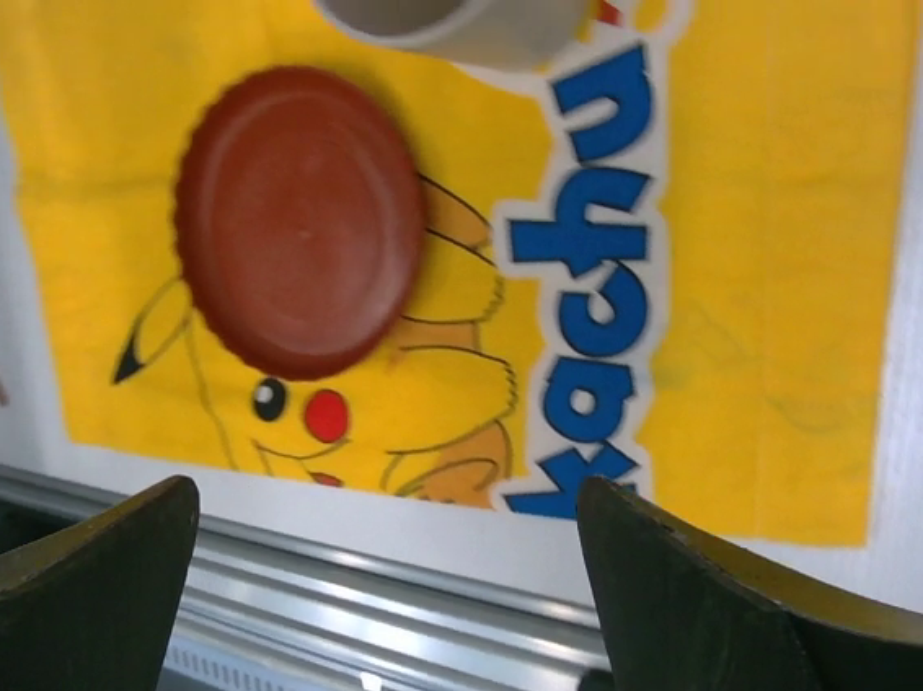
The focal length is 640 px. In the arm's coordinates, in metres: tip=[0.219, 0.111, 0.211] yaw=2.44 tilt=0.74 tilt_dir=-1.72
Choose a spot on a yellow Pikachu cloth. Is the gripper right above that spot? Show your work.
Yellow Pikachu cloth: pixel (649, 305)
Where the gripper would land: (562, 344)
Error right in the image ≈ 0.040 m
Error up in the image ≈ 0.022 m
Image right, in the arm's axes = (cos(yaw), sin(yaw)) = (cos(2.44), sin(2.44)) = (-0.764, 0.645)
Image up, in the arm's axes = (-sin(yaw), cos(yaw)) = (-0.645, -0.764)
Move = error right × image right + error up × image up = 0.040 × (-0.764, 0.645) + 0.022 × (-0.645, -0.764) = (-0.045, 0.009) m
New position = tip + move = (0.219, 0.111) + (-0.045, 0.009) = (0.174, 0.120) m
Length of the move = √((-0.045)² + 0.009²) = 0.046 m
Lined up (within 0.02 m)? 0.046 ≥ 0.02, so no
